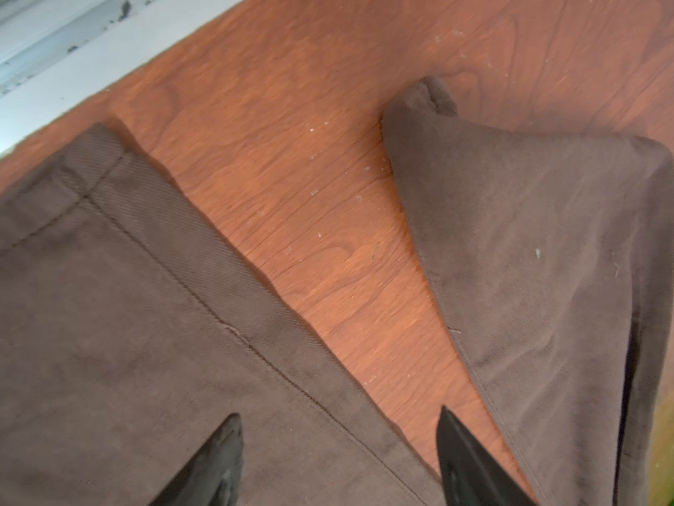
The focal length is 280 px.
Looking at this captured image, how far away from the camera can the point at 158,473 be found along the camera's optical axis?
0.15 meters

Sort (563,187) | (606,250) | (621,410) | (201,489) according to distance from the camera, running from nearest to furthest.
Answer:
(201,489)
(563,187)
(606,250)
(621,410)

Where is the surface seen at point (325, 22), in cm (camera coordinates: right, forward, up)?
(-0.6, 14.4, 10.6)

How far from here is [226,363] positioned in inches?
6.10

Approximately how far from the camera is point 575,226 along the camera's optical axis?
0.22 metres

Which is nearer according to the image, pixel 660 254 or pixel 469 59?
pixel 469 59

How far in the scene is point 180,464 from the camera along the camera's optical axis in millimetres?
156

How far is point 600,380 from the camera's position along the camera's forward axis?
0.28 meters

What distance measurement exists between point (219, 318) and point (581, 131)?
10.94 inches

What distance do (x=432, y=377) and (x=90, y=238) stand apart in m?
0.22

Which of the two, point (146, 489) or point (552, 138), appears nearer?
point (146, 489)

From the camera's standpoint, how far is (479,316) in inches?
8.04

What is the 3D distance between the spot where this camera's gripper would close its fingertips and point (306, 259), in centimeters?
8.6

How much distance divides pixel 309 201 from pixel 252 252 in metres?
0.04

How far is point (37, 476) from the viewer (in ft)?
0.44

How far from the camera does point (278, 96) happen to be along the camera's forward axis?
5.60 inches

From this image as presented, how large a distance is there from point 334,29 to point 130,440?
0.22m

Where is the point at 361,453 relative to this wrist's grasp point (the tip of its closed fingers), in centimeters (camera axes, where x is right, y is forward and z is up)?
(1.7, 10.3, -7.7)

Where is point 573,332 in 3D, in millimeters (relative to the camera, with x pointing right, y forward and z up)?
(211, 248, -66)

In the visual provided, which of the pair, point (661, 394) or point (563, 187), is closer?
point (563, 187)

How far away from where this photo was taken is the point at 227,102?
136 millimetres

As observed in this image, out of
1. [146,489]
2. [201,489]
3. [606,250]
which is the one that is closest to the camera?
[201,489]

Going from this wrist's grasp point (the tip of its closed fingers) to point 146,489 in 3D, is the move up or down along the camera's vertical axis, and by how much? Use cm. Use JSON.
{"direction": "down", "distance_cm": 6.6}

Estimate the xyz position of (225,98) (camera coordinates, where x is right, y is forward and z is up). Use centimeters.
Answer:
(-5.2, 13.6, 6.7)

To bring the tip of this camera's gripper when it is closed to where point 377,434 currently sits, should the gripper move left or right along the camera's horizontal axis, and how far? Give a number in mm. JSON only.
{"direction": "right", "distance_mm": 28}

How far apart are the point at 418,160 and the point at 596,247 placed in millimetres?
202

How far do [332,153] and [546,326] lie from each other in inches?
8.83
